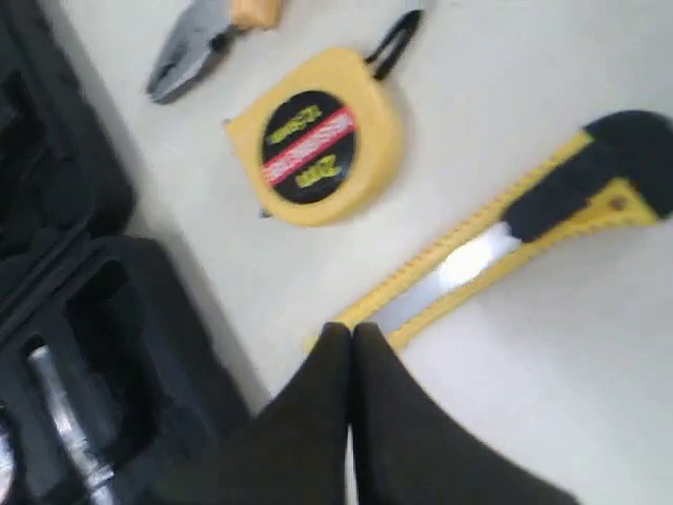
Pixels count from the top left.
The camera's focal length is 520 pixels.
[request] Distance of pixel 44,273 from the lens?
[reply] 24.1 cm
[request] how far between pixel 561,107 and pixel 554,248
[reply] 4.6 cm
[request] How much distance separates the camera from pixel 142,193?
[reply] 25.2 cm
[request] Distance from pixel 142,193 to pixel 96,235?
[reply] 3.0 cm
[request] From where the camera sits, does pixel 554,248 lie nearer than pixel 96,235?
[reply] yes
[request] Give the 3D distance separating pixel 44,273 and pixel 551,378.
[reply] 21.8 cm
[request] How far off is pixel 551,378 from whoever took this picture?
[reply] 17.6 cm
